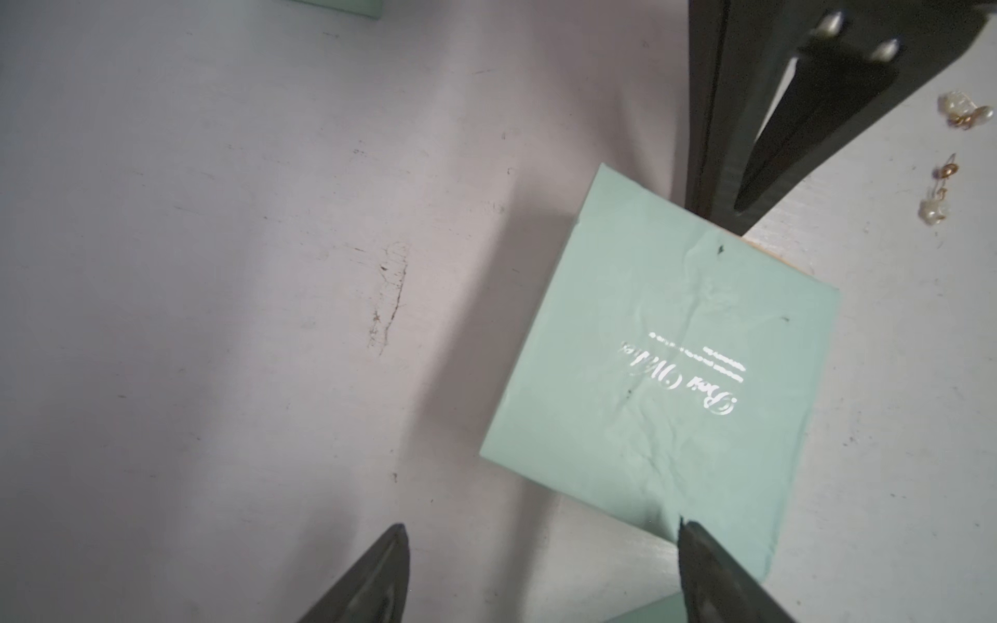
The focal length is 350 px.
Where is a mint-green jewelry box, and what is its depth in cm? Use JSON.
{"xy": [652, 414], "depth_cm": 10.1}
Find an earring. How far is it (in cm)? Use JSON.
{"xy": [929, 215], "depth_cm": 16.6}
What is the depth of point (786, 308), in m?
0.110
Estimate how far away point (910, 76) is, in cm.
8.9
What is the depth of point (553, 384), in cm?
9.9
